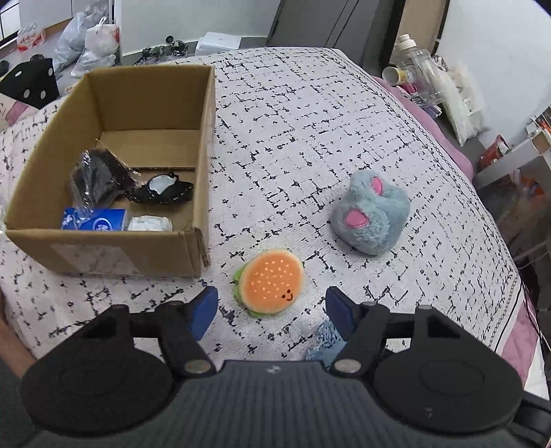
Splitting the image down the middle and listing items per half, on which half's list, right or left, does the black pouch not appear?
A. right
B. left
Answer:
A
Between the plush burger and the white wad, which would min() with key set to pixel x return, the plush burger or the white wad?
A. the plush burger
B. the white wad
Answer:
B
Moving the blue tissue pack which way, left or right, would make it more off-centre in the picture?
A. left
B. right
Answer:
A
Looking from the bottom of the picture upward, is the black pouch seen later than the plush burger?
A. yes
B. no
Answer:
A
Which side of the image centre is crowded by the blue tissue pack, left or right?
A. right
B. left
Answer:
B
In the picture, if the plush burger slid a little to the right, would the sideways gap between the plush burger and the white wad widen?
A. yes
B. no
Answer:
A
